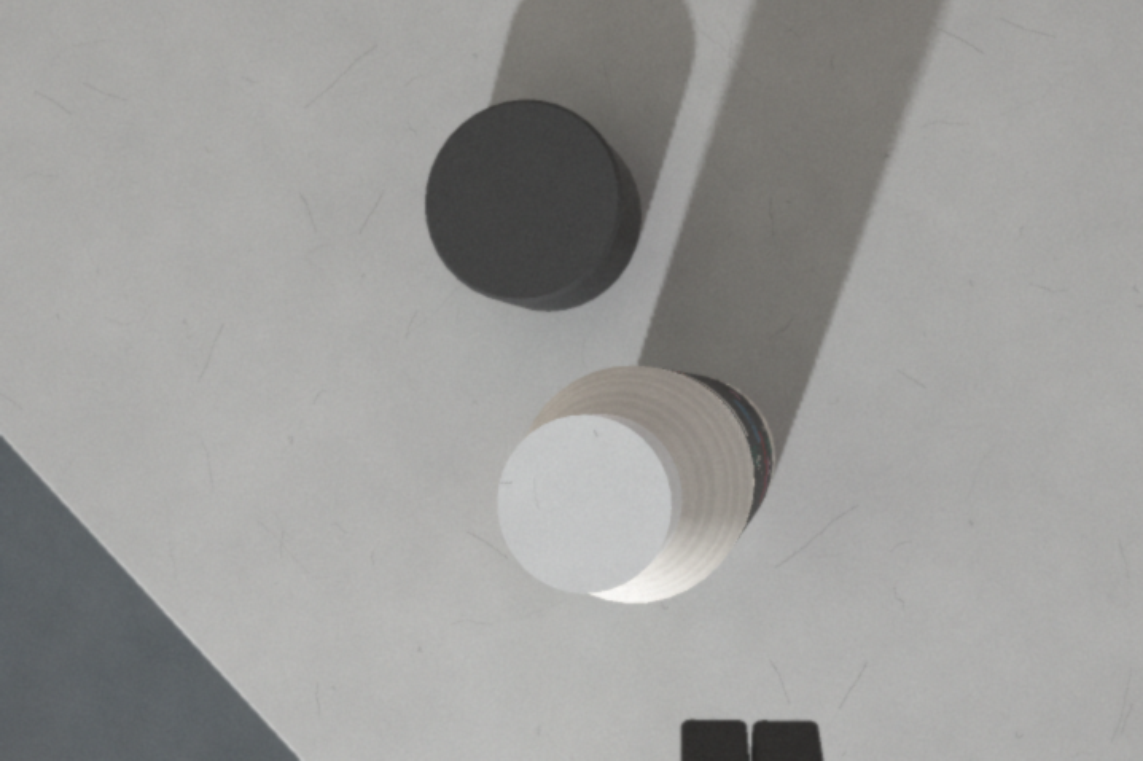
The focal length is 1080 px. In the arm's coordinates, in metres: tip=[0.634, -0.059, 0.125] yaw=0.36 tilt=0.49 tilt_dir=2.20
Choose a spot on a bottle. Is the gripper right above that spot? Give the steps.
Bottle: pixel (629, 487)
Spot straight below the gripper: (794, 556)
Gap right in the picture ≈ -0.023 m
Gap up in the picture ≈ 0.031 m
Picture right, in the arm's axes = (cos(yaw), sin(yaw)) = (cos(0.36), sin(0.36)) = (0.936, 0.352)
Picture up, in the arm's axes = (-sin(yaw), cos(yaw)) = (-0.352, 0.936)
Move = gap right * picture right + gap up * picture up = -0.023 * (0.936, 0.352) + 0.031 * (-0.352, 0.936) = (-0.032, 0.021) m
New position = tip + move = (0.634, -0.059) + (-0.032, 0.021) = (0.602, -0.038) m
Distance to move = sqrt((-0.032)^2 + 0.021^2) = 0.038 m
Lined up (within 0.02 m)? 0.038 >= 0.02, so no
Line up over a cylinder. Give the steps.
Cylinder: pixel (532, 206)
Spot straight below the gripper: (794, 556)
Gap right in the picture ≈ -0.072 m
Gap up in the picture ≈ 0.099 m
Picture right, in the arm's axes = (cos(yaw), sin(yaw)) = (cos(0.36), sin(0.36)) = (0.936, 0.352)
Picture up, in the arm's axes = (-sin(yaw), cos(yaw)) = (-0.352, 0.936)
Move = gap right * picture right + gap up * picture up = -0.072 * (0.936, 0.352) + 0.099 * (-0.352, 0.936) = (-0.102, 0.067) m
New position = tip + move = (0.634, -0.059) + (-0.102, 0.067) = (0.532, 0.008) m
Distance to move = sqrt((-0.102)^2 + 0.067^2) = 0.122 m
Lined up already (within 0.02 m)? 0.122 >= 0.02, so no
